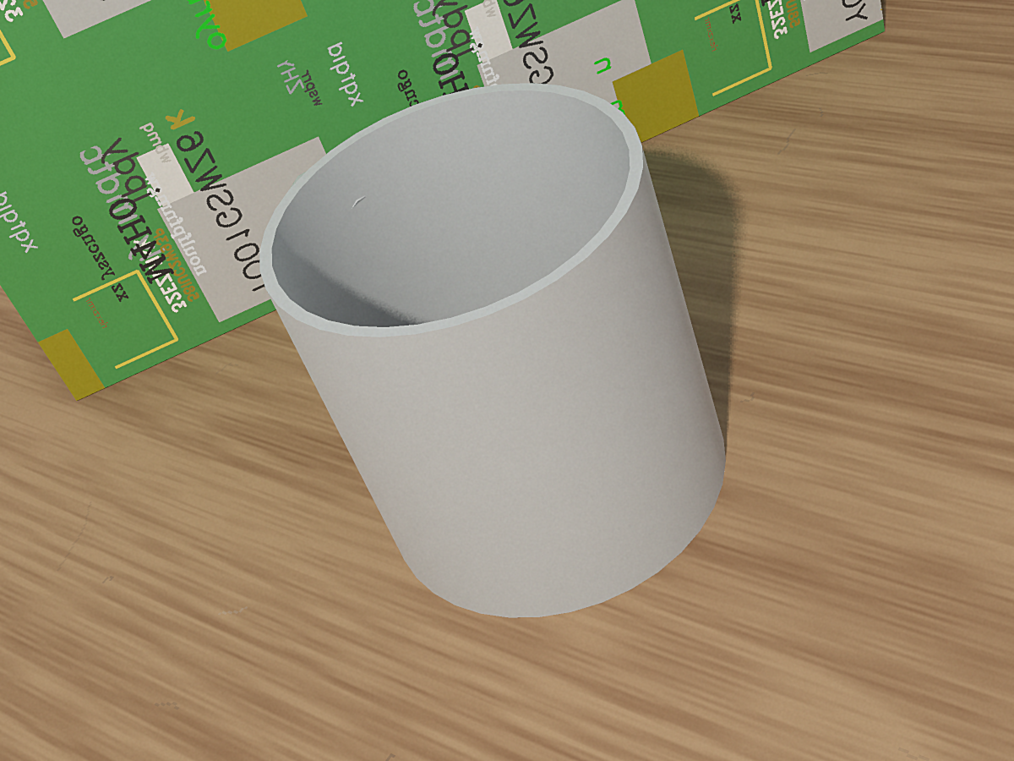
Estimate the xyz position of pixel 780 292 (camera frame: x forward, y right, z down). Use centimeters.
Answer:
(43.8, 7.8, -2.5)

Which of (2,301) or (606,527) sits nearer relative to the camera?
(606,527)

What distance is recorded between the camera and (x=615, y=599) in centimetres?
37.4

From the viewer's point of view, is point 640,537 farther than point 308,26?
No

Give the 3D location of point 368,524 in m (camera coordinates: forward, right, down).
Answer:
(0.417, -0.038, 0.039)

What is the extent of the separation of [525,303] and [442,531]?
7.3 cm

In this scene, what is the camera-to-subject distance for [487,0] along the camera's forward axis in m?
0.464

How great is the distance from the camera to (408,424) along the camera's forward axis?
33.6 cm

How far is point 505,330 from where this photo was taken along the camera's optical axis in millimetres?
317

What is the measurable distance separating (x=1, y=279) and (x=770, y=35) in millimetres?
257

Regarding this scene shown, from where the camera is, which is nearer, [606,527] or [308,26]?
[606,527]

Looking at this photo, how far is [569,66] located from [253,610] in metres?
0.199

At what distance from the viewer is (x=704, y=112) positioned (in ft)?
1.682

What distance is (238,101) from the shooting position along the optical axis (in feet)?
1.496

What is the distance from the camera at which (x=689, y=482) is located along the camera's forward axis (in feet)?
1.222

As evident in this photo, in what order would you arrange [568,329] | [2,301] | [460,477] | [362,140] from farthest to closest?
1. [2,301]
2. [362,140]
3. [460,477]
4. [568,329]

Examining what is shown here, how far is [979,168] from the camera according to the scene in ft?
1.484

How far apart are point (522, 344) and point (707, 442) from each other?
78 mm

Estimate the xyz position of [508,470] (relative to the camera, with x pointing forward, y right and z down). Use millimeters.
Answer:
(342, 0, 20)

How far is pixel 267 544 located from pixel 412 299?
8.0 centimetres

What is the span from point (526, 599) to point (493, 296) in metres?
0.091

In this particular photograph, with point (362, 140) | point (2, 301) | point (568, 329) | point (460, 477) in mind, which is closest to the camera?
point (568, 329)

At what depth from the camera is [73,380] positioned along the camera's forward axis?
49.2 cm
